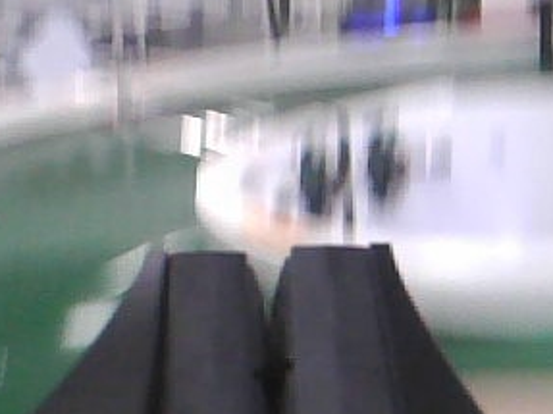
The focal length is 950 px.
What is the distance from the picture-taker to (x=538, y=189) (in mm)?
1173

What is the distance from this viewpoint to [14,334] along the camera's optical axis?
685 millimetres

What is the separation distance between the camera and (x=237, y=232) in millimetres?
753

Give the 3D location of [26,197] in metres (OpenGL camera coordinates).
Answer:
(-0.274, 0.011, -1.047)

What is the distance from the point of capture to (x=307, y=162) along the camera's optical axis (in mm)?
1063

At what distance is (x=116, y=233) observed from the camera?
894 mm

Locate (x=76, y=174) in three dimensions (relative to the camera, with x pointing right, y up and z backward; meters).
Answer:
(-0.240, 0.039, -1.140)

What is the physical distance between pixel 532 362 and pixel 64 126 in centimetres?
96.5

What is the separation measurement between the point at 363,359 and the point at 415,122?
1.08 meters

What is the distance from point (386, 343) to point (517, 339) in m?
0.56

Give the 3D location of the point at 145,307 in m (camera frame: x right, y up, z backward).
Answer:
(-0.014, -0.011, -0.107)

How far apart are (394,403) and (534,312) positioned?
22.75 inches

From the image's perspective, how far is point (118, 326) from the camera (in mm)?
104

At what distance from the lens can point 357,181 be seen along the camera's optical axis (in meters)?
1.12

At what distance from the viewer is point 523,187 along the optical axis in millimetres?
1177

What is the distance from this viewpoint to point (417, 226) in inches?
45.68
